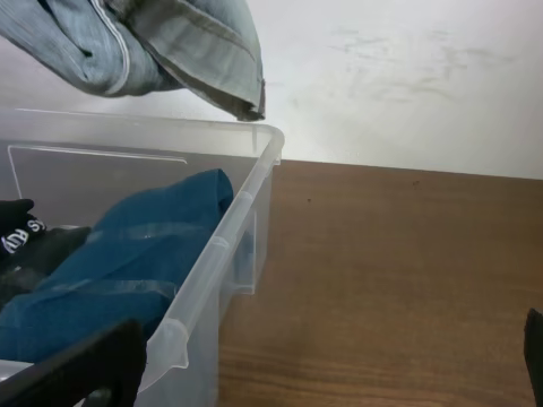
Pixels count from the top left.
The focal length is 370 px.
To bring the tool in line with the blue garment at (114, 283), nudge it left.
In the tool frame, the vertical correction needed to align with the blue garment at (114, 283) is 83 millimetres down.
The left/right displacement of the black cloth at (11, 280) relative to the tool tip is 239 millimetres to the left.
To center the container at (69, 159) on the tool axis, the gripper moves 261 millimetres to the left and 46 millimetres down.
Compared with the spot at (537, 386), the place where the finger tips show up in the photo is higher.
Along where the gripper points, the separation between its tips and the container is 287 millimetres.
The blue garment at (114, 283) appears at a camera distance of 249 millimetres.
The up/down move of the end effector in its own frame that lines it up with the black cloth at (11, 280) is 101 millimetres down.
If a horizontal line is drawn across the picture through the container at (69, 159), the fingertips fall below it.
